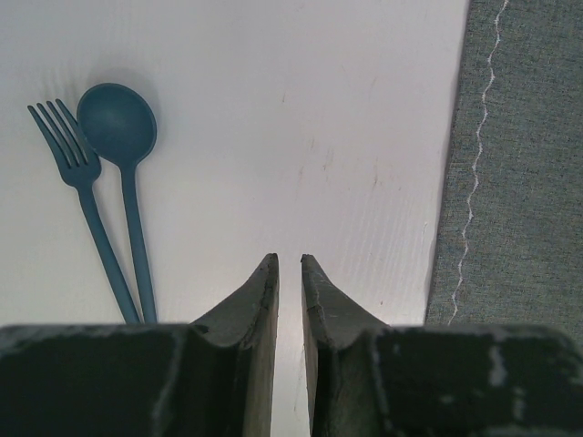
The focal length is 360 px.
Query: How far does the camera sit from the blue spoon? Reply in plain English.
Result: The distance from the camera to the blue spoon is 7.6 inches.
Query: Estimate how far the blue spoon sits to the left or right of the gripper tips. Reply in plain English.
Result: Laterally, the blue spoon lies away from the gripper tips by 3.8 inches to the left.
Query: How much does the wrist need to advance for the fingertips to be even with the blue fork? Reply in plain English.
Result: Moving straight along its axis, the tool tip reaches the level of the blue fork after 3.0 inches.
